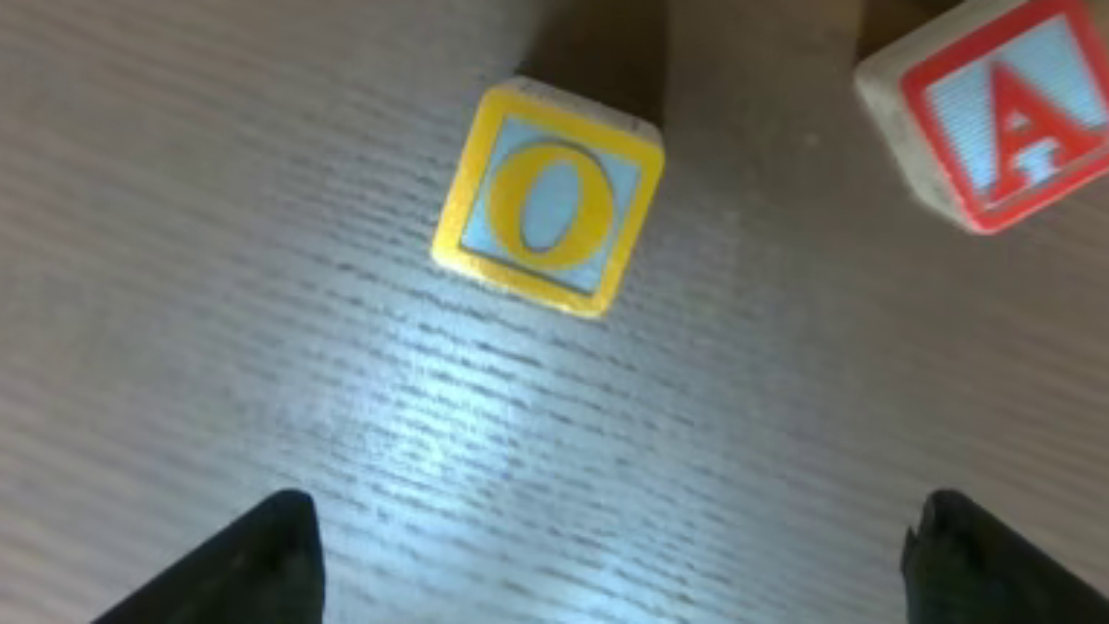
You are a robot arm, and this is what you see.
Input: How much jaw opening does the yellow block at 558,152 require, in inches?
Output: 1
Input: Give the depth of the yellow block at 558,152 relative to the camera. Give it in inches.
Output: 6
